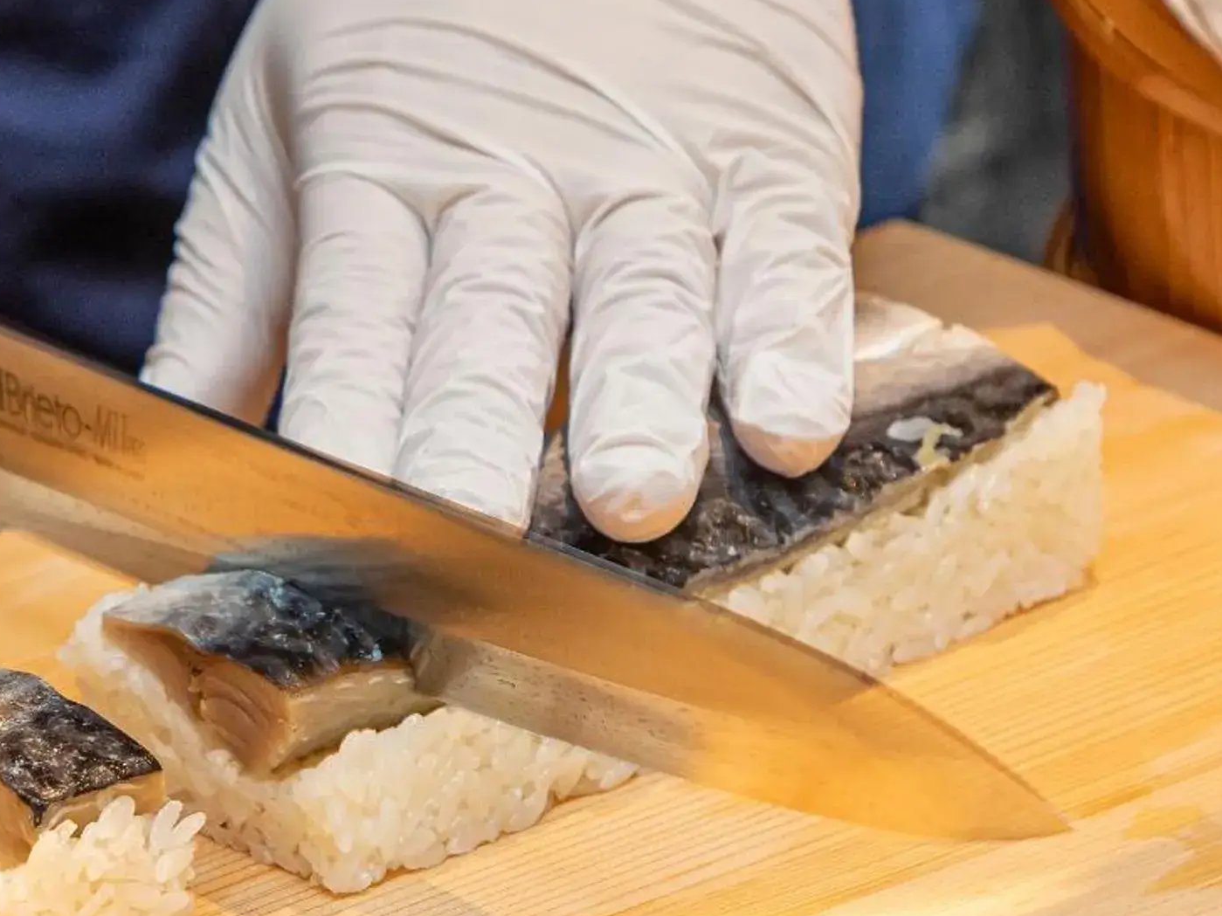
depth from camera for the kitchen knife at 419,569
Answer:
It's about 66.0 cm away.
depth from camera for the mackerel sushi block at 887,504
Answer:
It's about 70.6 cm away.
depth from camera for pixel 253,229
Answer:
It's about 77.7 cm away.
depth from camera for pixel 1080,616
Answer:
It's about 71.6 cm away.
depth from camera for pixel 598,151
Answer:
It's about 74.3 cm away.
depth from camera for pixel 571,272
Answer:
It's about 73.6 cm away.
